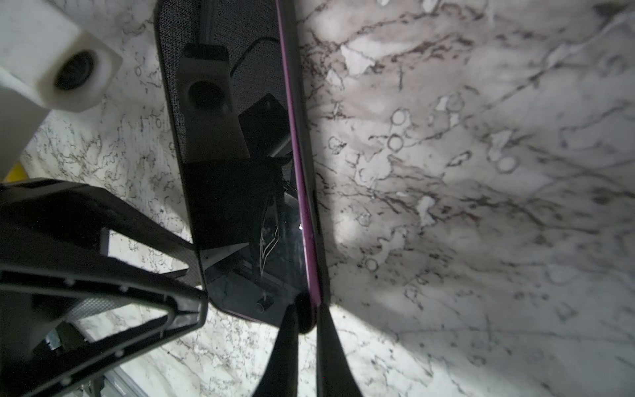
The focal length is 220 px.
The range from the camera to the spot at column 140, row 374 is 8.7 inches.
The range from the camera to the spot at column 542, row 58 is 2.4 inches.
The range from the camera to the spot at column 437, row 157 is 3.0 inches.
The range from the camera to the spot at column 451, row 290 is 3.2 inches.
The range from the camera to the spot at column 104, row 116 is 6.2 inches.
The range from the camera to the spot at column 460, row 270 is 3.1 inches.
